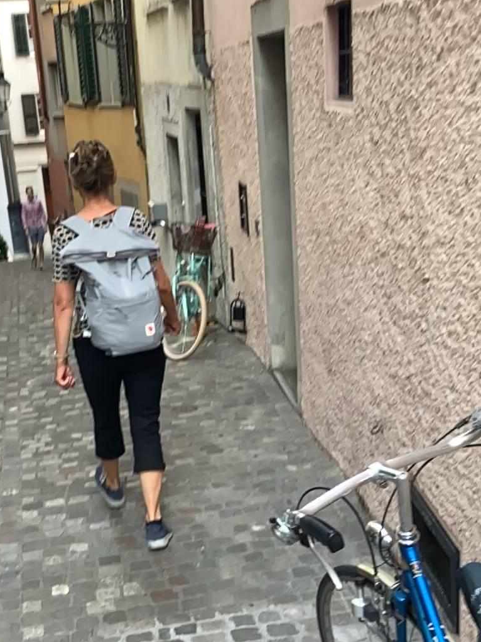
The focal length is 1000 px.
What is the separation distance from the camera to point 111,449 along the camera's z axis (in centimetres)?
416

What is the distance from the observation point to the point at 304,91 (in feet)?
15.5

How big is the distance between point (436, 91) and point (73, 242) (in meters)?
1.55

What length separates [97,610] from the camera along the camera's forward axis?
3.47 metres

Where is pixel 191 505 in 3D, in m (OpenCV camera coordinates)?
(-0.22, 0.83, 4.43)

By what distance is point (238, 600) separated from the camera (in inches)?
137

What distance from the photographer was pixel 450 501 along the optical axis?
290cm

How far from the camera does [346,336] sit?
13.5ft

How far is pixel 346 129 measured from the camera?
388cm

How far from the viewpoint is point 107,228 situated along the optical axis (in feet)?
12.5

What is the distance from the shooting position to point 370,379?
377 centimetres

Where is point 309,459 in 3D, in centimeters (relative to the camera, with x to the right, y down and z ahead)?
(34, 68, 492)

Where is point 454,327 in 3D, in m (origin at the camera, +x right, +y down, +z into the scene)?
(0.58, 0.02, 2.73)

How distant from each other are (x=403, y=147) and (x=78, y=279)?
1321 millimetres
